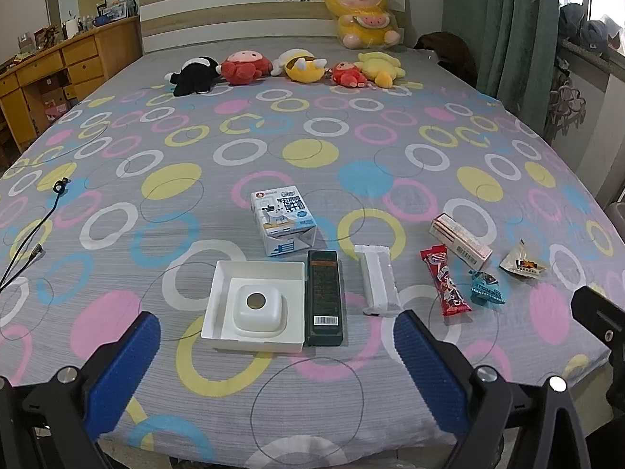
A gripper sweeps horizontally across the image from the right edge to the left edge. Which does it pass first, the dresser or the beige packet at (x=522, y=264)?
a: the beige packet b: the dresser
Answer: a
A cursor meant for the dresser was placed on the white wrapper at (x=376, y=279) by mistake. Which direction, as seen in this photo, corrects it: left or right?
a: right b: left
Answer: b
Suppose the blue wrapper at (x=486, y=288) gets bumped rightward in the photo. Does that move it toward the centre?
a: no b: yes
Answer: a
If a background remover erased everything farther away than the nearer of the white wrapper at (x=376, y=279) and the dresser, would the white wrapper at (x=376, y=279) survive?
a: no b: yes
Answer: b
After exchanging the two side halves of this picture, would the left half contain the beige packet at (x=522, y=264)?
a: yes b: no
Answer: a
